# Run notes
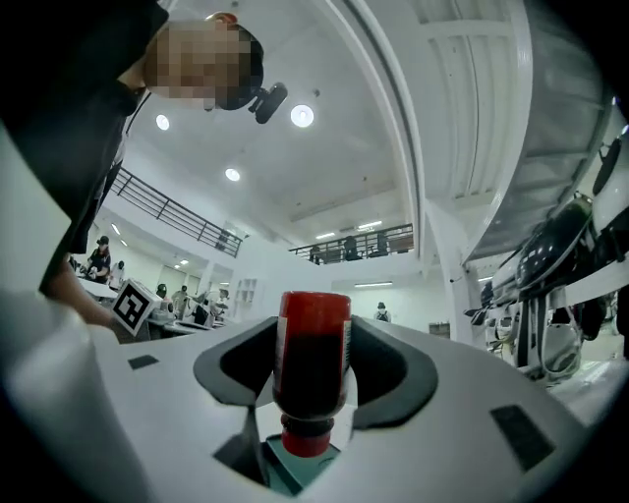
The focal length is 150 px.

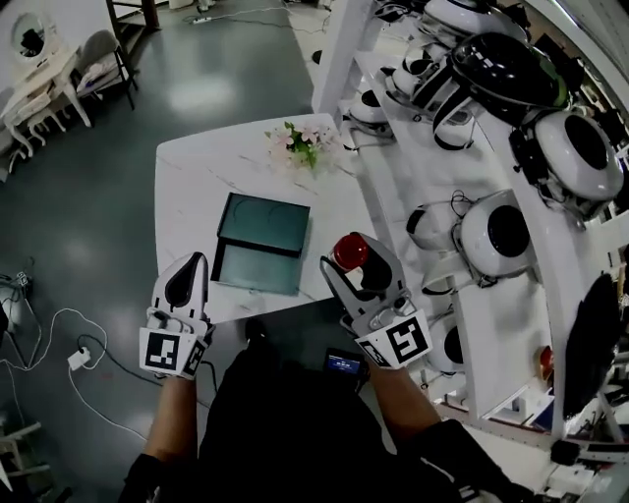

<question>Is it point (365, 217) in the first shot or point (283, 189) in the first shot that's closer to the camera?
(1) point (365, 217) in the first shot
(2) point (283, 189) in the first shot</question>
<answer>2</answer>
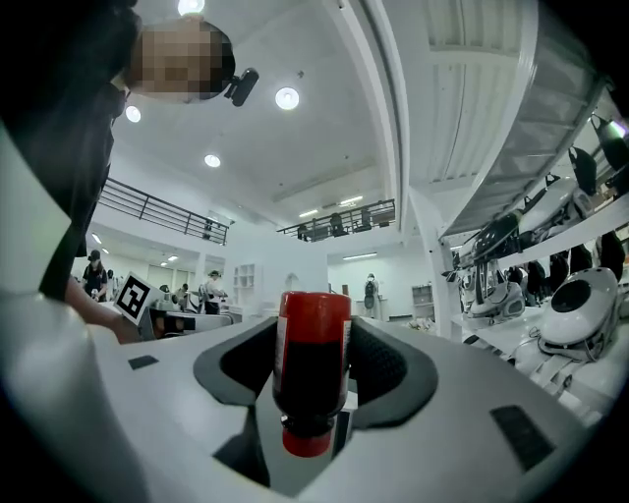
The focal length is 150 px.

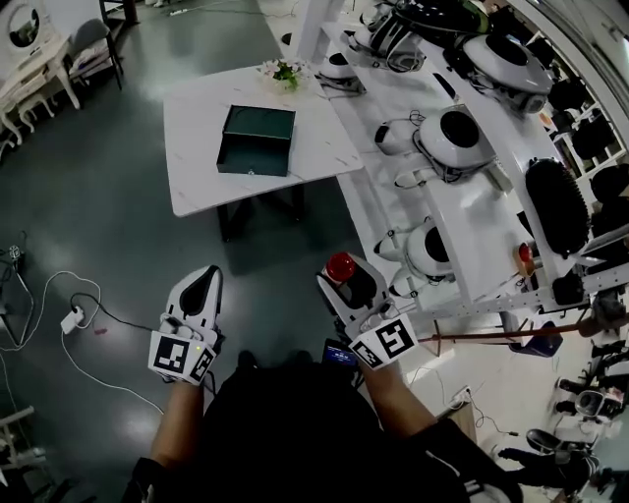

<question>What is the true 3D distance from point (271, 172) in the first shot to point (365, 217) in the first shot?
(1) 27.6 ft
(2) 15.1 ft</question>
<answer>2</answer>
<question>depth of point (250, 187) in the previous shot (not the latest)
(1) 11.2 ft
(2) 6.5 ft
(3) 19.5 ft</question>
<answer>3</answer>
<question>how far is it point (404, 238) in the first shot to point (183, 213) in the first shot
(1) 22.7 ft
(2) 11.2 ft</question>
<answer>1</answer>
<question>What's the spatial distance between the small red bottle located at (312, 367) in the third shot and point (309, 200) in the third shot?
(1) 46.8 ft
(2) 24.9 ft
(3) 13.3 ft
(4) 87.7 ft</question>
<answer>2</answer>
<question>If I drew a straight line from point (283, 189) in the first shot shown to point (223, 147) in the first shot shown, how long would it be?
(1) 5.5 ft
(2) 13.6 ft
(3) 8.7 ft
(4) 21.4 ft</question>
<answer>3</answer>
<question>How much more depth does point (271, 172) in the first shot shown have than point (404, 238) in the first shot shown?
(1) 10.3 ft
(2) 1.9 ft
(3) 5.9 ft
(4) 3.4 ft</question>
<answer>4</answer>
